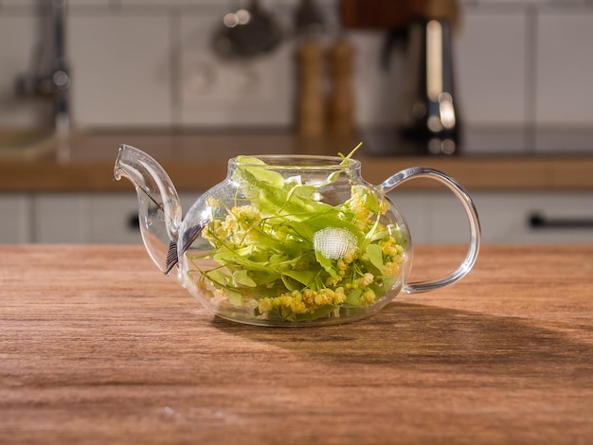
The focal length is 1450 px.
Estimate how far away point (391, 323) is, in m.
0.92
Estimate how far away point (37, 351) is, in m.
0.86
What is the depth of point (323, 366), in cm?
84.4
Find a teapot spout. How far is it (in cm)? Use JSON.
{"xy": [152, 204], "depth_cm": 94.6}
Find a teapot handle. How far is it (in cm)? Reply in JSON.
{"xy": [468, 211], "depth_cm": 94.1}
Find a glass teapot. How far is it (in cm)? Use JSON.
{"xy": [287, 239], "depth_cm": 89.4}
